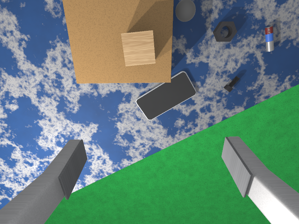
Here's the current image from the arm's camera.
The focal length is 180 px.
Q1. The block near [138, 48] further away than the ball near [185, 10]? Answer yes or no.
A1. No

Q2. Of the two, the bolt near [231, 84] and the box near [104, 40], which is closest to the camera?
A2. Between the bolt near [231, 84] and the box near [104, 40], the one closer to the camera is the box.

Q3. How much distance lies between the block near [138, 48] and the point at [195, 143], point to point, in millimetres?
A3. A string stretched from the block near [138, 48] to the point at [195, 143] would measure 1246 mm.

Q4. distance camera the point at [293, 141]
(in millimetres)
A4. The camera sees the point at [293, 141] at a depth of 1396 mm.

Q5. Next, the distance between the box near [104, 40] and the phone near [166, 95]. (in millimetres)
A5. A string stretched from the box near [104, 40] to the phone near [166, 95] would measure 190 mm.

